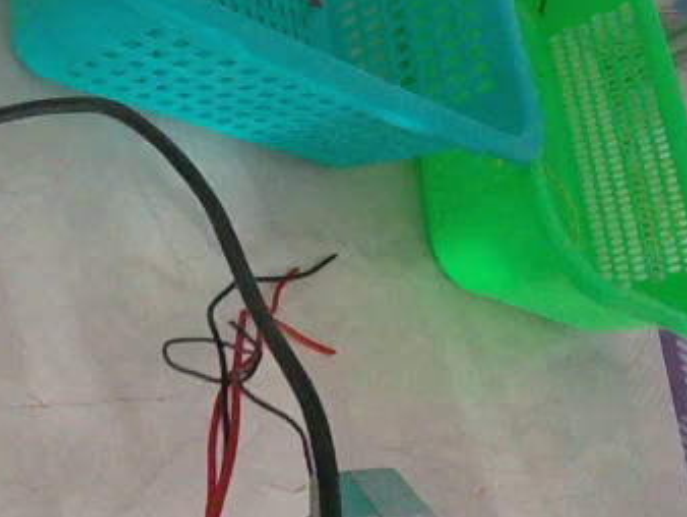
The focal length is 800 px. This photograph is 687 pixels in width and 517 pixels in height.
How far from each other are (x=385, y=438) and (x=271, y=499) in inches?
3.30

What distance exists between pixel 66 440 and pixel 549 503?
32.5cm

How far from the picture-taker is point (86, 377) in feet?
0.954

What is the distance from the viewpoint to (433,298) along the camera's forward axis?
0.474m

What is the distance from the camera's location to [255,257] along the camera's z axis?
37.5 cm

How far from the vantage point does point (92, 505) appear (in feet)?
0.905

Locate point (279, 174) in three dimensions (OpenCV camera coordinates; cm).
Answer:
(-3.3, -4.3, 40.8)

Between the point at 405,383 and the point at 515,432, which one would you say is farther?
the point at 515,432

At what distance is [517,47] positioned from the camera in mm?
414

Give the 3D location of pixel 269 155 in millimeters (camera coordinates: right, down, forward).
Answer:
(-38, -52, 406)

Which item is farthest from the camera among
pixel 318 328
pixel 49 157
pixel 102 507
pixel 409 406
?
pixel 409 406

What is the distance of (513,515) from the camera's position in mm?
461

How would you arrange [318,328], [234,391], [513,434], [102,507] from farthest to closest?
[513,434], [318,328], [234,391], [102,507]

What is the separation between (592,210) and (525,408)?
0.201m

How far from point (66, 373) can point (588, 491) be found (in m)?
0.382

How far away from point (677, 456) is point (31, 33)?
0.593m

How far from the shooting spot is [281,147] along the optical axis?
398mm

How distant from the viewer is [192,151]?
0.367m

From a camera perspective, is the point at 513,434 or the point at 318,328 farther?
the point at 513,434

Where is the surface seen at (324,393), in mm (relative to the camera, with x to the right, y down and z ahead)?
(-9, 65, 380)

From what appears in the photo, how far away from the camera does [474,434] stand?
460 mm

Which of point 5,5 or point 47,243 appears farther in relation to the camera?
point 5,5

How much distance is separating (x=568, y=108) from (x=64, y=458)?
1.739ft
